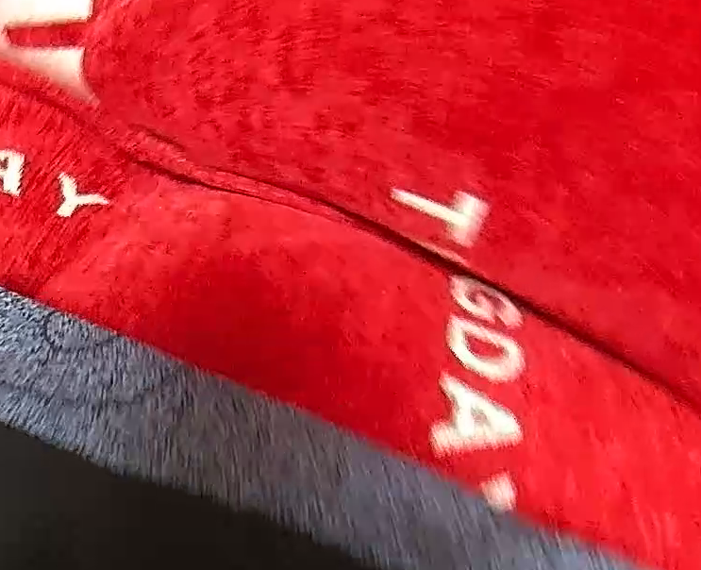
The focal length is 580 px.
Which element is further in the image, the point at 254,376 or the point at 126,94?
the point at 126,94

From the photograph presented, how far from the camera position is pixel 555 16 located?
0.604 feet

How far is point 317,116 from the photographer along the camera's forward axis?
0.793 ft

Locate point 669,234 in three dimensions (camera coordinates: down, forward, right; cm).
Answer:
(-2.7, 21.0, 12.8)

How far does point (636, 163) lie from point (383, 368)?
127 millimetres

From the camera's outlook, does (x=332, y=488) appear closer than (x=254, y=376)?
Yes

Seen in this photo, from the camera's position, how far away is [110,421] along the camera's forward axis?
0.151 m

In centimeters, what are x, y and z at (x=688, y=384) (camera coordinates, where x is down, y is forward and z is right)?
(3.6, 24.6, 16.6)

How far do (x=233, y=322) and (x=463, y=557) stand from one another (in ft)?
0.380

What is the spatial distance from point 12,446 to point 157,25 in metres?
0.193

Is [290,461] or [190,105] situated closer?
[290,461]

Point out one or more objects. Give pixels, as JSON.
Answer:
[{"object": "band", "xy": [246, 440]}]

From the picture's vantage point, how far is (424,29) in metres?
0.206

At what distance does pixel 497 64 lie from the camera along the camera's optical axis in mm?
203

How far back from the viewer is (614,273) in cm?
23.3

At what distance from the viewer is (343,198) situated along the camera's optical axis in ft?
0.841

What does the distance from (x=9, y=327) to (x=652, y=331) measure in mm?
258

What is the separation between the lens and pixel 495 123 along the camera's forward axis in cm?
21.7
